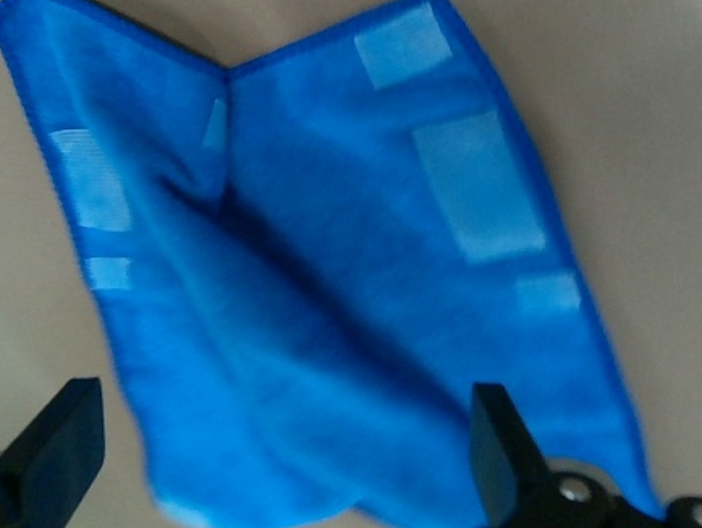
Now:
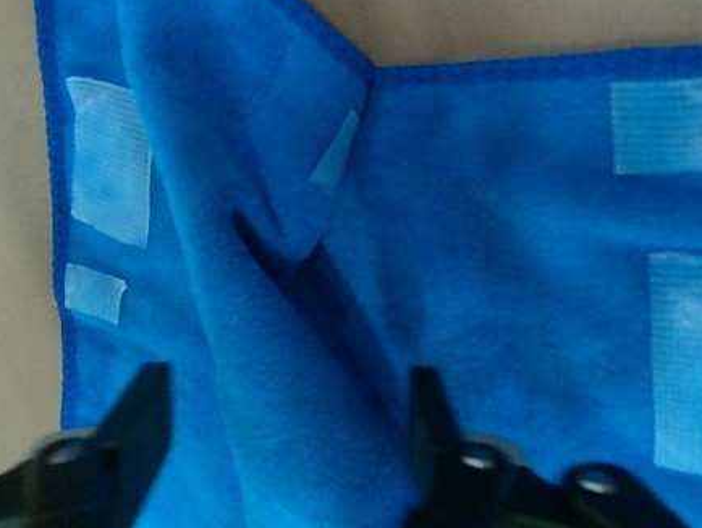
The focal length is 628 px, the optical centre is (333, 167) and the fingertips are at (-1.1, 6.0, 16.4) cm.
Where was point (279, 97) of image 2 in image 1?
[170, 104]
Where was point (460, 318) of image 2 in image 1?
[326, 208]
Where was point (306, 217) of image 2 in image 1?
[209, 170]
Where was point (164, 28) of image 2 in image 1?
[94, 83]
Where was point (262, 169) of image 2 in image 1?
[175, 149]
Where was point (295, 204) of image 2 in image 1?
[198, 164]
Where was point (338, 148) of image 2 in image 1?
[216, 123]
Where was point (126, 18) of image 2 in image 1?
[71, 84]
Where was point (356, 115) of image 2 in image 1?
[221, 101]
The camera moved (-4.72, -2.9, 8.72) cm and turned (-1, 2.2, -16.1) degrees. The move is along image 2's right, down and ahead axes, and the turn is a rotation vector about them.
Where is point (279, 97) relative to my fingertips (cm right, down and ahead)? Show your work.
Match in image 1: (170, 104)
Lens distortion: small
Without the rotation = (170, 104) rotated by (1, -2.2, 16.1) degrees = (170, 46)
Disparity in x = 170 − 279 = -109 px
Pixels from centre = 170 − 333 = -163 px
Depth = (focal length × move right − pixels from centre × move ahead) / disparity = (628 × (-4.72) − (-163) × 8.72) / (-109) = (-2964.16 − (-1421.36)) / (-109) = -1542.8 / (-109) = 14.2 cm
Right of the camera = (x − centre x) × depth / focal length = (279 − 333) × 14.2 / 628 = -1.2 cm
Down from the camera = (y − centre y) × depth / focal length = (97 − 167) × 14.2 / 628 = -1.6 cm
Offset = (right, down, depth) − fingertips = (-1.2, -1.6, 14.2) − (-1.1, 6.0, 16.4) = (-0.1, -7.6, -2.2) cm
If I closed now, would that point be between the fingertips? no
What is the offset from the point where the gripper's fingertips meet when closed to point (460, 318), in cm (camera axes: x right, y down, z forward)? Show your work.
Match in image 1: (326, 208)
Lens distortion: small
Without the rotation = (326, 208) rotated by (1, -2.2, 16.1) degrees = (293, 190)
Disparity in x = 293 − 460 = -167 px
Pixels from centre = 293 − 333 = -40 px
Depth = (focal length × move right − pixels from centre × move ahead) / disparity = (628 × (-4.72) − (-40) × 8.72) / (-167) = (-2964.16 − (-348.8)) / (-167) = -2615.36 / (-167) = 15.7 cm
Right of the camera = (x − centre x) × depth / focal length = (460 − 333) × 15.7 / 628 = 3.2 cm
Down from the camera = (y − centre y) × depth / focal length = (318 − 167) × 15.7 / 628 = 3.8 cm
Offset = (right, down, depth) − fingertips = (3.2, 3.8, 15.7) − (-1.1, 6.0, 16.4) = (4.3, -2.2, -0.7) cm
If I closed now, would that point be between the fingertips? no
